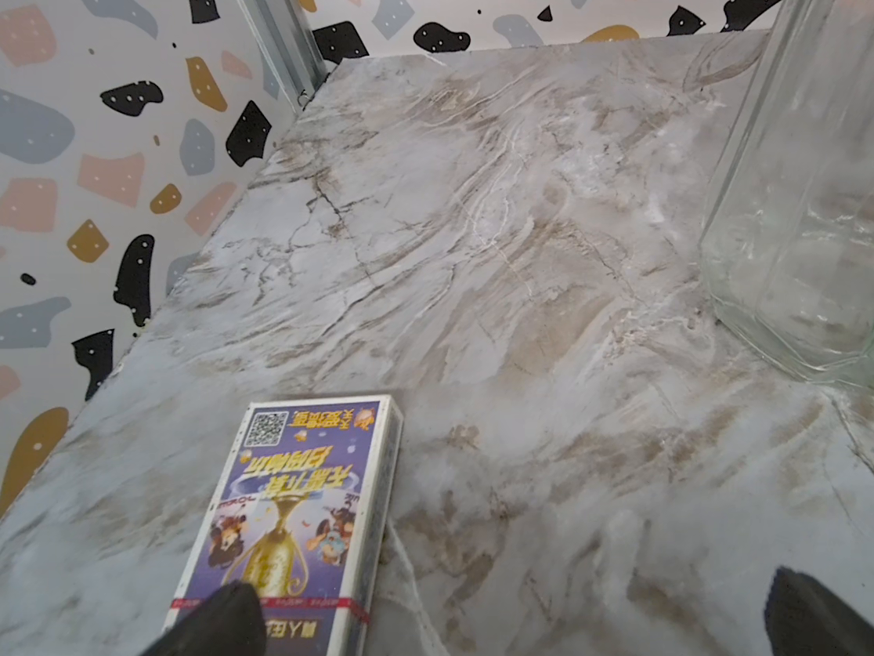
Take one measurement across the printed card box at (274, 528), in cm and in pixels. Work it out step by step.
Actual span ≈ 6.1 cm
Endpoints: (208, 517), (377, 545)
Apparent span = √((377 − 208)² + (545 − 517)²) = 171 px
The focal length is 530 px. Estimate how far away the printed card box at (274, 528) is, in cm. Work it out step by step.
Distance = focal length × actual span / apparent span = 530 × 6.1 / 171 = 18.9 cm
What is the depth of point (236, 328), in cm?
26.5
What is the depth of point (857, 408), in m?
0.191
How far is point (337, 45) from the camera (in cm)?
44.8
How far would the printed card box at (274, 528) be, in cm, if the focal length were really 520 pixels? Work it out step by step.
Distance = focal length × actual span / apparent span = 520 × 6.1 / 171 = 18.5 cm
